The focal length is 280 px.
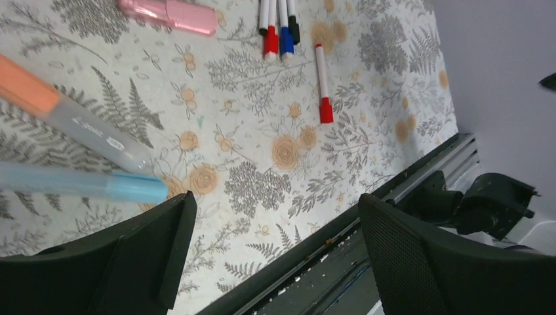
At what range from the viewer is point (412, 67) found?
0.53 meters

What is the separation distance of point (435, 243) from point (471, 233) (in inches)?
17.32

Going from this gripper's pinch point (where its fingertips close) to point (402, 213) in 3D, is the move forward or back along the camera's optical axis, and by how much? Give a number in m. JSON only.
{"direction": "back", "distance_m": 0.039}

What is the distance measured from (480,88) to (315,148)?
52.4 centimetres

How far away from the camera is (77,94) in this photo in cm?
21.7

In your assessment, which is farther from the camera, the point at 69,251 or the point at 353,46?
the point at 353,46

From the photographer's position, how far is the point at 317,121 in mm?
370

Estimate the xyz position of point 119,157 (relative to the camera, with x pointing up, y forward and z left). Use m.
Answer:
(0.002, 0.220, 0.126)

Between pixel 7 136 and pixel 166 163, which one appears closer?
pixel 7 136

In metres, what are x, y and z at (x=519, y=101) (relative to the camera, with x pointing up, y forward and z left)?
(0.128, 0.600, -0.518)

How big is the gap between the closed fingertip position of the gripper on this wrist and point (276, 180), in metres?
0.18

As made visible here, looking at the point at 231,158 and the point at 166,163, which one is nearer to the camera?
the point at 166,163

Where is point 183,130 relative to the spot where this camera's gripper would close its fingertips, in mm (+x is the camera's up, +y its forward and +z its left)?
(47, 115, 88)

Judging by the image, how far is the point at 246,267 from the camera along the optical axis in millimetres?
297

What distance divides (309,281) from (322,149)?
0.549 feet

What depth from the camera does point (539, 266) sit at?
0.04 metres

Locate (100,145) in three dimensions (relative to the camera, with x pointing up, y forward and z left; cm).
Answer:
(1.2, 21.3, 13.6)

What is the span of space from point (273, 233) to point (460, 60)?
24.14 inches

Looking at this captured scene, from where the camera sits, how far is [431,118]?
0.56 meters

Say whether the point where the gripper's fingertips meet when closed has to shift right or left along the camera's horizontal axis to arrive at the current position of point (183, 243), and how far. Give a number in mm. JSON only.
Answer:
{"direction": "left", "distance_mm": 42}

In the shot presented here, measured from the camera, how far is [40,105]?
0.625 ft

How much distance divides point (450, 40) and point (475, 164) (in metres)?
0.30

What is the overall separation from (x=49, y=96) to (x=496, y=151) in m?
0.83

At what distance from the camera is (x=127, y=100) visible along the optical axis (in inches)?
9.35

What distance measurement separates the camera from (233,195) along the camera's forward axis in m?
0.29

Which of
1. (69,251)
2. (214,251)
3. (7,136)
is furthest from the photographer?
(214,251)

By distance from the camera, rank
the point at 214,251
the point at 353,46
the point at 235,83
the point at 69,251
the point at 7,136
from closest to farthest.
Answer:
the point at 69,251
the point at 7,136
the point at 214,251
the point at 235,83
the point at 353,46
